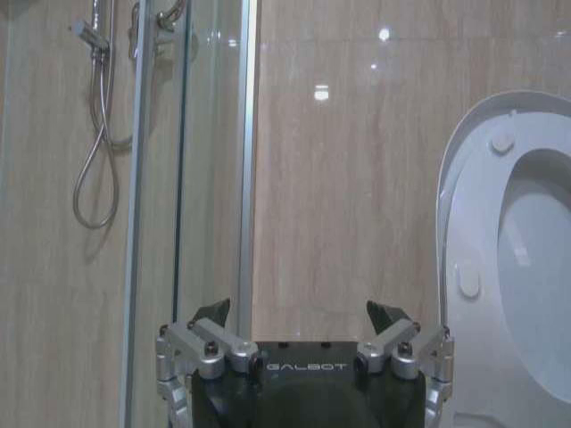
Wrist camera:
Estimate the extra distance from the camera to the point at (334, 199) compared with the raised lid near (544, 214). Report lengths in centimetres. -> About 29.3 cm.
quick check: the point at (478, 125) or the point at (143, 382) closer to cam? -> The point at (143, 382).
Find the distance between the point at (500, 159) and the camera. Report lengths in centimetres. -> About 50.7 cm.
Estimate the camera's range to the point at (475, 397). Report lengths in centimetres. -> About 41.7 cm.
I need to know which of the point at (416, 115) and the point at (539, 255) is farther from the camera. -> The point at (416, 115).
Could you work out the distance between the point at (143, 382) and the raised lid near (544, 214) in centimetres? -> About 70.4 cm.
